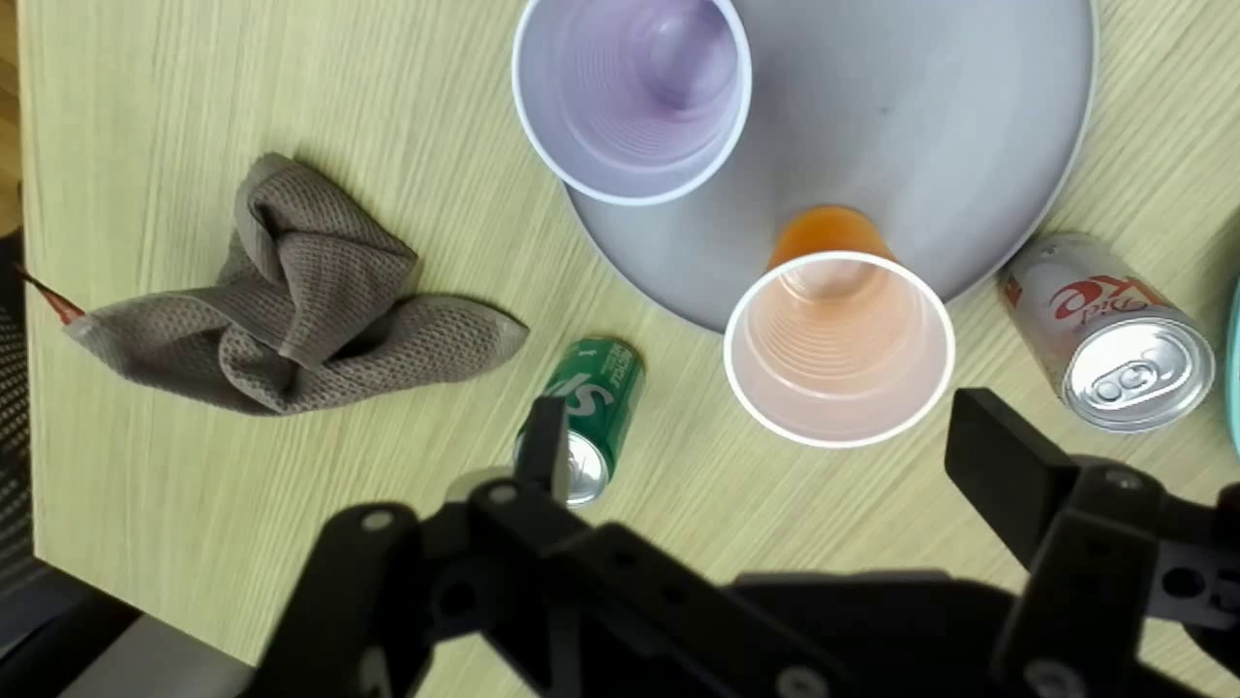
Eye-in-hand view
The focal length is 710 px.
How wide is the silver Diet Coke can at [1114, 333], so I know how far to open the claw, in meters? Number only. 0.058
What depth does the camera see the green Sprite can at [601, 397] at, in meters? Number only. 0.394
Longest side of the silver Diet Coke can at [1114, 333] — how long, in meters? Number only. 0.108
Work out how far the silver Diet Coke can at [1114, 333] is from the green Sprite can at [601, 397]. Measure in meters. Number only. 0.240
